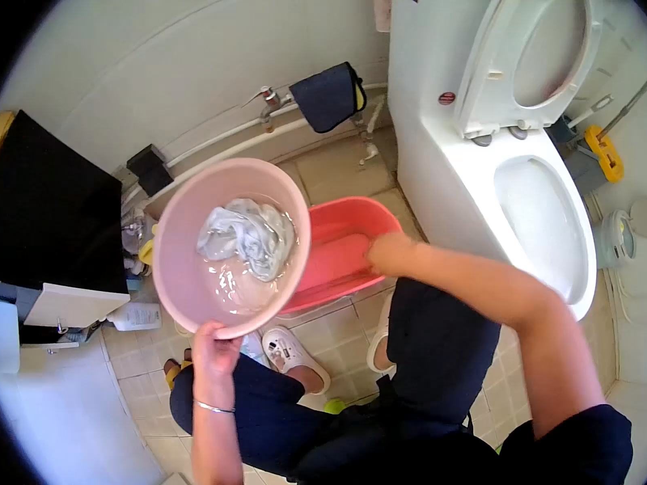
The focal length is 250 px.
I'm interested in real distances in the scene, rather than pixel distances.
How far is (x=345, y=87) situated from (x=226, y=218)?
1.195ft

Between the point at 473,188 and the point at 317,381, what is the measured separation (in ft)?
2.00

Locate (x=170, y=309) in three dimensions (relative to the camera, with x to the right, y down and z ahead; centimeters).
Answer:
(-26.8, 11.3, 36.1)

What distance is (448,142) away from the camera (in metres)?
0.41

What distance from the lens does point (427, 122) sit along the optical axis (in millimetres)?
422

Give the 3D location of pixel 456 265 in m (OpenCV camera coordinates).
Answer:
(0.177, 0.031, 0.296)

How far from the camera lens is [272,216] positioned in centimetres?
48.2

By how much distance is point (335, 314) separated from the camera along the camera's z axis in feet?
2.41

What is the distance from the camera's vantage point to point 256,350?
68.2cm

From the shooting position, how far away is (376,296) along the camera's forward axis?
740mm

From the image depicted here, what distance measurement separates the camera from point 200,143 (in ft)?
1.84

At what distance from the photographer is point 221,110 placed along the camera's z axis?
1.720ft

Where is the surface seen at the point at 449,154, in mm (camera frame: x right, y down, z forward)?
(235, -169, 406)

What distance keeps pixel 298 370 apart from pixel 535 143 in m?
0.85

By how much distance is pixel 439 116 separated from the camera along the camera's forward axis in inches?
15.96
